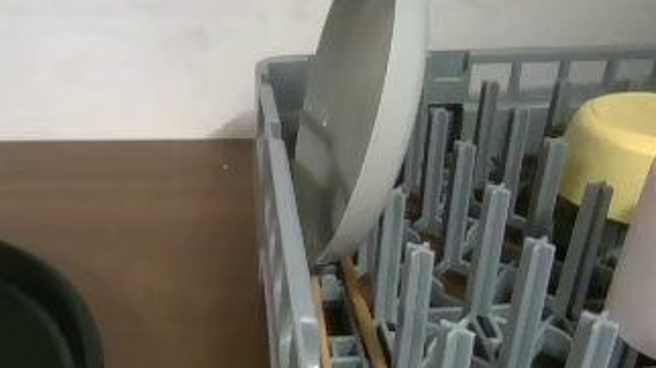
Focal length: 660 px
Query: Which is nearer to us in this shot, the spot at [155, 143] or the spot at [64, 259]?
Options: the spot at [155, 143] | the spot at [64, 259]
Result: the spot at [64, 259]
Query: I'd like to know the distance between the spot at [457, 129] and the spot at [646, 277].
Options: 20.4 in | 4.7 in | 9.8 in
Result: 9.8 in
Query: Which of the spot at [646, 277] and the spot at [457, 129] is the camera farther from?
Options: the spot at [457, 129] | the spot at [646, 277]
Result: the spot at [457, 129]
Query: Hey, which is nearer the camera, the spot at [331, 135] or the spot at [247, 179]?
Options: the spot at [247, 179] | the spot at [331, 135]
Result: the spot at [331, 135]
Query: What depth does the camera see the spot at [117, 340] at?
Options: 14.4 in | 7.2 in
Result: 14.4 in
